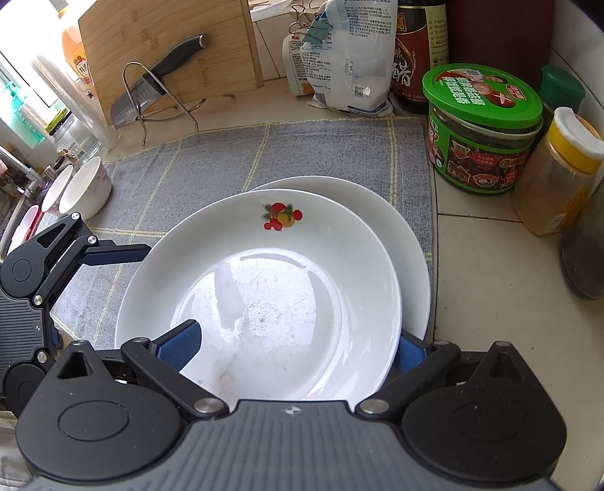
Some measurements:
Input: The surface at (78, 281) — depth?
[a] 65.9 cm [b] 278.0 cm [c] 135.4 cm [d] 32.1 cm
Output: [d]
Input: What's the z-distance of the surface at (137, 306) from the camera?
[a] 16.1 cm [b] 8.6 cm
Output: [a]
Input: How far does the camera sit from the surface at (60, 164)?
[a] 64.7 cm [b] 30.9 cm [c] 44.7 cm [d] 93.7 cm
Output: [a]
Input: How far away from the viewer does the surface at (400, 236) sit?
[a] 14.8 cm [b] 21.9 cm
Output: [a]
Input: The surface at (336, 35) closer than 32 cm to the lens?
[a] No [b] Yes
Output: [b]
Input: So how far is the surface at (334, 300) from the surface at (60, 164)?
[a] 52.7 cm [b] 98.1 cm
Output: [b]
